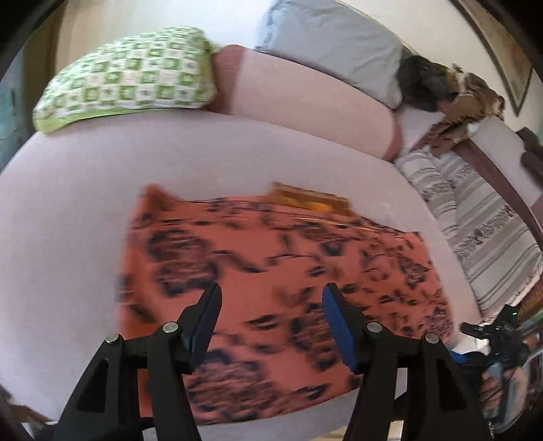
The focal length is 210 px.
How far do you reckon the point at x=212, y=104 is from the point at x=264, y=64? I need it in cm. about 21.8 centimeters
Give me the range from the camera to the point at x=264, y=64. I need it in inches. about 20.1 inches
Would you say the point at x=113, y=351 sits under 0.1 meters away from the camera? yep
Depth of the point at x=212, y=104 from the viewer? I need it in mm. about 559 millimeters
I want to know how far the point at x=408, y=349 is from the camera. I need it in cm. about 6.2 centimeters
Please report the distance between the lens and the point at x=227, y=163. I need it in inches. about 16.9 inches
